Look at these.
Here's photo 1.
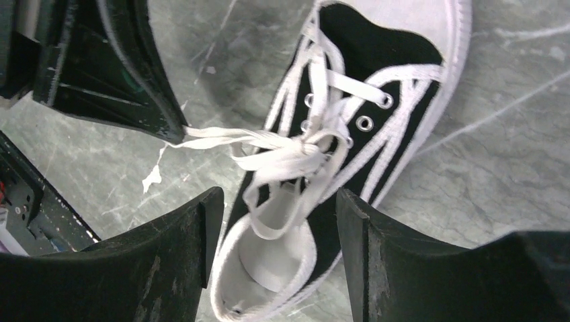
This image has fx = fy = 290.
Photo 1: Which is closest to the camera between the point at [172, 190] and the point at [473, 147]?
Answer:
the point at [473, 147]
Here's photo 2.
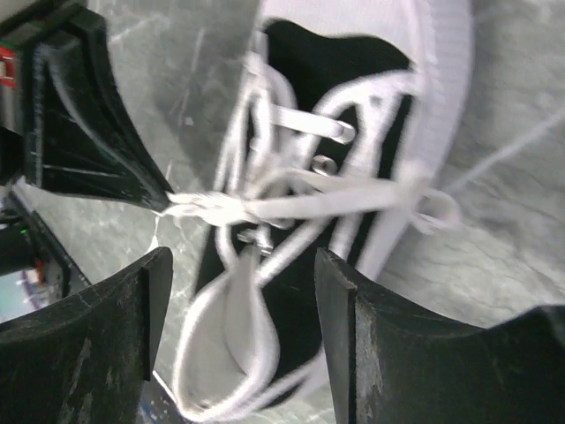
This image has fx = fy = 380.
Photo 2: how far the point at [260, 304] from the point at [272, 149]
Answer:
67 mm
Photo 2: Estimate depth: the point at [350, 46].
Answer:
148 mm
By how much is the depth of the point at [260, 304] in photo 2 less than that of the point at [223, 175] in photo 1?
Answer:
93 mm
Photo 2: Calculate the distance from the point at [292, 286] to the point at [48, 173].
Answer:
165 mm
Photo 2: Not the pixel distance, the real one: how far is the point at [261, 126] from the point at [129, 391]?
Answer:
114 mm
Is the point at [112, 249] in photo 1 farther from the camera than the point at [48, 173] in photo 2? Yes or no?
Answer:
no
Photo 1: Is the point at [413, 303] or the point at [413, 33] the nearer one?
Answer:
the point at [413, 303]
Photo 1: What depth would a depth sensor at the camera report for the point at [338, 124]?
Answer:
161 mm
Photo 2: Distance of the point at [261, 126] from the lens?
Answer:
168 mm
